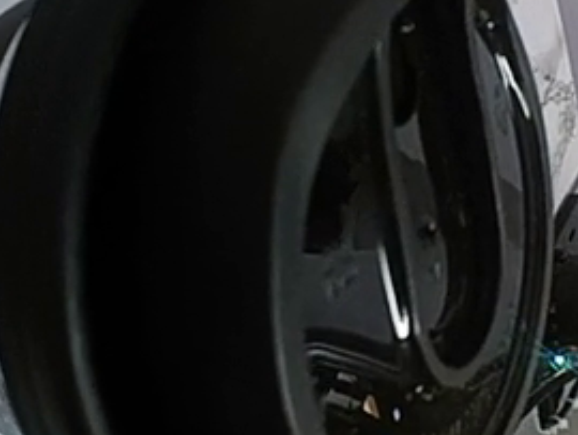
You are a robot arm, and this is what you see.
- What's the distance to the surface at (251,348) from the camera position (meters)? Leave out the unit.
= 0.050
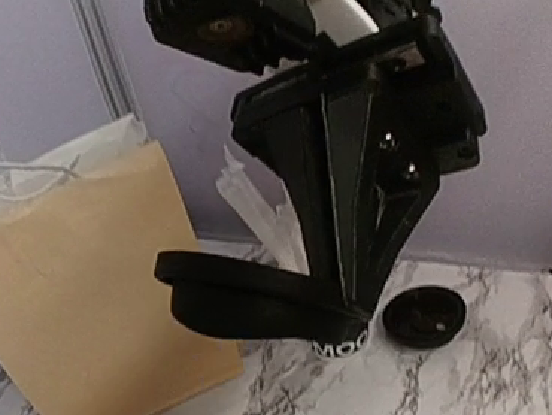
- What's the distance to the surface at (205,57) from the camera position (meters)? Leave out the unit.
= 0.170
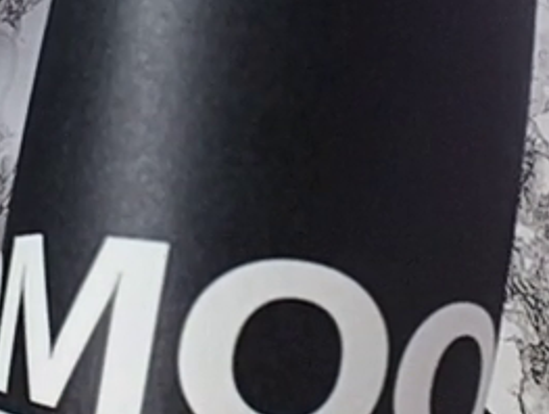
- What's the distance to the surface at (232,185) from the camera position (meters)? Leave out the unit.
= 0.066
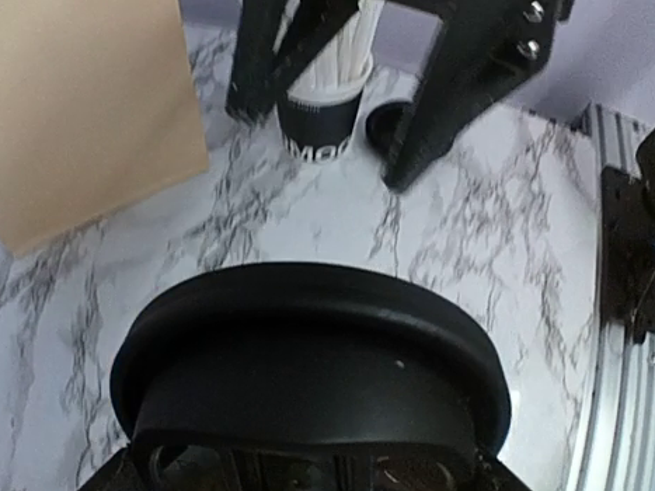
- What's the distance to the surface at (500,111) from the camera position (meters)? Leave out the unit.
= 0.493
